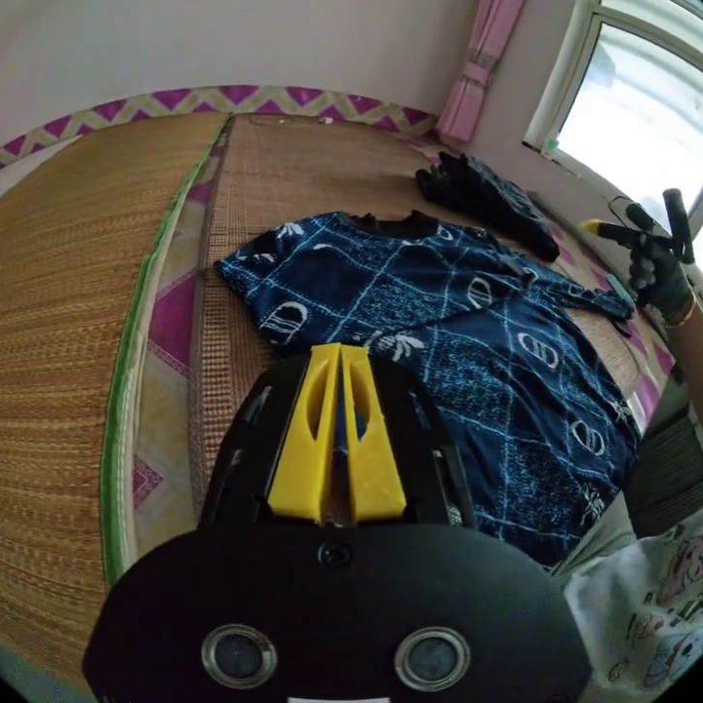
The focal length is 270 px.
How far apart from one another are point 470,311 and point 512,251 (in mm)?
390

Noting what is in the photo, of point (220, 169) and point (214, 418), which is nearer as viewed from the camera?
point (214, 418)

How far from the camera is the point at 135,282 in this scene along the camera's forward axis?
31.1 centimetres

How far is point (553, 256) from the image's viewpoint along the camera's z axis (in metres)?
0.70

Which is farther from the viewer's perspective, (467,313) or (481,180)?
(481,180)

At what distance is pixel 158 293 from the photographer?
339mm

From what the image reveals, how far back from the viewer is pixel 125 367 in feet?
0.81

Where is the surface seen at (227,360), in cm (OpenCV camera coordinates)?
(-14.3, 1.0, 29.9)

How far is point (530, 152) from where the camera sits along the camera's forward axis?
1.25 m

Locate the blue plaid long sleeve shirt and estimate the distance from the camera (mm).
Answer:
(457, 326), 411 mm

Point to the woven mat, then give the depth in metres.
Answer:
[303, 170], 0.711 metres

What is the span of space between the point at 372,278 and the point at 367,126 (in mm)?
1851

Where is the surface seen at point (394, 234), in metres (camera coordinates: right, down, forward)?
(0.088, -0.238, 0.526)

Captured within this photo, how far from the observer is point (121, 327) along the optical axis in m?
0.27

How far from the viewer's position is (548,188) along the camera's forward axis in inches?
49.47

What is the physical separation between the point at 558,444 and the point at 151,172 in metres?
1.08

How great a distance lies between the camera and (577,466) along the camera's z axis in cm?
30.9

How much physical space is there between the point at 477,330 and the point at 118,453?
19.60 inches

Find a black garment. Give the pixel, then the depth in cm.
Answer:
(483, 194), 66.8 cm

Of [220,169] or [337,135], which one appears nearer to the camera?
[220,169]
